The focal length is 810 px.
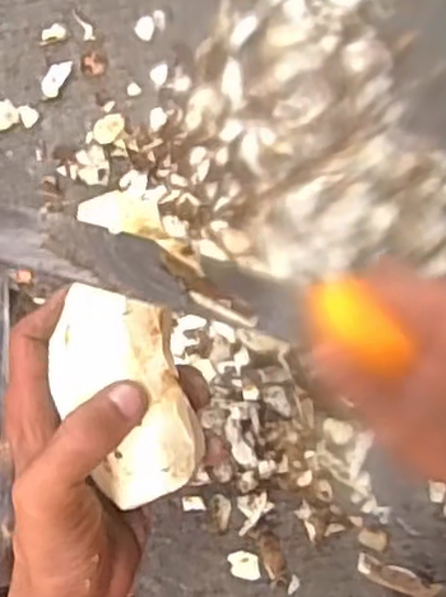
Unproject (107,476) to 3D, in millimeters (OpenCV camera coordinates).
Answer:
(-49, 75, 333)

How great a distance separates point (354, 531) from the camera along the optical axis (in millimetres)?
768

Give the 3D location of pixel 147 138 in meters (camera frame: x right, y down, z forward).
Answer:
(-0.078, -0.159, 0.833)

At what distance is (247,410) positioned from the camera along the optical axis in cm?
77.3

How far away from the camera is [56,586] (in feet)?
1.01

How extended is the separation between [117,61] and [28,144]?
4.92 inches

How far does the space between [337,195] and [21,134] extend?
0.33 metres

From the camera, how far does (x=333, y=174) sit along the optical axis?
0.85m

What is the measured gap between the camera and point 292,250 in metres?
0.81

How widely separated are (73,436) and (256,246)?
1.777ft

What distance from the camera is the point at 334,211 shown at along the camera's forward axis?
826mm

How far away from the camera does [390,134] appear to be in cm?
85.1

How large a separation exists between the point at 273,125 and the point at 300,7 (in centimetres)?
11.7

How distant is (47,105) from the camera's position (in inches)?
32.93

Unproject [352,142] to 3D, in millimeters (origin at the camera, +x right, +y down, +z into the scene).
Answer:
(131, -157, 862)

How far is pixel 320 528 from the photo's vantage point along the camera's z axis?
76.6cm

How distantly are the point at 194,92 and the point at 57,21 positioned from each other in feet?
0.52

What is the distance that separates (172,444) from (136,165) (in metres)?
0.55
